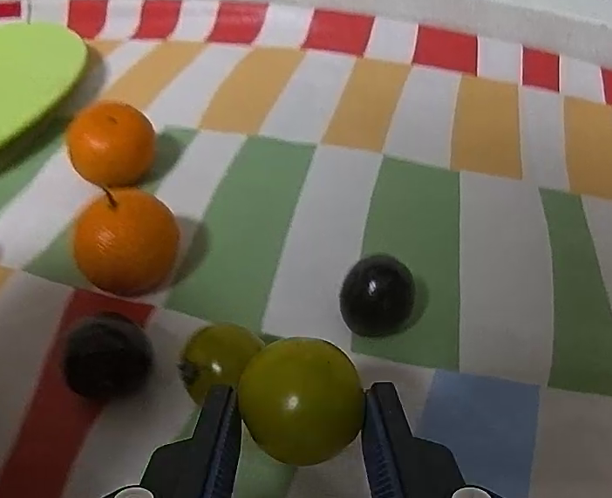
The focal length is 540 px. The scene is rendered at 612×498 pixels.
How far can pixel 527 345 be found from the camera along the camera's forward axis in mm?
180

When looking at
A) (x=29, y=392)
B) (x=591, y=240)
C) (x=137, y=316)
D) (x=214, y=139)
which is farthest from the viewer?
(x=214, y=139)

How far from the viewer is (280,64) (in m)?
0.327

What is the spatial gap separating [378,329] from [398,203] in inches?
2.96

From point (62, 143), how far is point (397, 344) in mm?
207

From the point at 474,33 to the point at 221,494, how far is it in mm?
344

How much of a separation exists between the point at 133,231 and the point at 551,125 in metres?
0.239

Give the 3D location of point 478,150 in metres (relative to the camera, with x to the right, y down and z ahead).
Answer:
(0.089, -0.051, 0.264)

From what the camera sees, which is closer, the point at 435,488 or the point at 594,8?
the point at 435,488

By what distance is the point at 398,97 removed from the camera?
0.300m

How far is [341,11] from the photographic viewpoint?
35.3cm

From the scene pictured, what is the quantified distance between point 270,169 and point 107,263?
9.8 cm

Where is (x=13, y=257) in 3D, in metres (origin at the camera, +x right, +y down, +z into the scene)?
(-0.126, 0.003, 0.208)

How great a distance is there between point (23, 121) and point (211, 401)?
22.0cm

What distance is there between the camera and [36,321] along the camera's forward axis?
0.185m

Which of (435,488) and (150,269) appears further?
(150,269)

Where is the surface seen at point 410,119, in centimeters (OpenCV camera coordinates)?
(5.6, -7.0, 28.2)

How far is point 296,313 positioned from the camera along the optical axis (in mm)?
190

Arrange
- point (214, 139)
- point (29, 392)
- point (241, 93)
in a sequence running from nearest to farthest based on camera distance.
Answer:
point (29, 392), point (214, 139), point (241, 93)

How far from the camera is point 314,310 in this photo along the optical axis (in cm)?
19.1

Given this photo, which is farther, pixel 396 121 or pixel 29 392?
pixel 396 121

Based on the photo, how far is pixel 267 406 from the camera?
10.7 cm

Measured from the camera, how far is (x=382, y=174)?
0.810 ft
